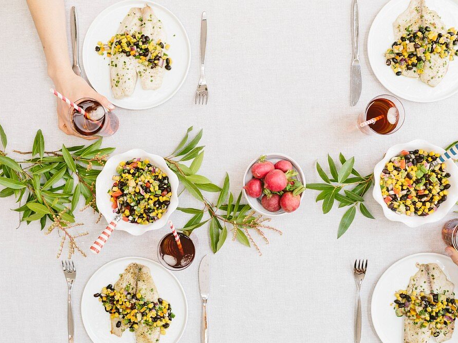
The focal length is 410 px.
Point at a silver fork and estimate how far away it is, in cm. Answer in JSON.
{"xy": [202, 81], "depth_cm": 88.4}
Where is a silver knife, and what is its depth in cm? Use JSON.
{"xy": [204, 300], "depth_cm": 89.5}
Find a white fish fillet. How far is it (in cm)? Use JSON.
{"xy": [144, 330], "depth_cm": 88.7}
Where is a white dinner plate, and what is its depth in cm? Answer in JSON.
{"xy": [395, 322], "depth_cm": 89.9}
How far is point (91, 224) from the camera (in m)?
0.90
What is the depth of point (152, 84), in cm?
87.3
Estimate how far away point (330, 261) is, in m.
0.90
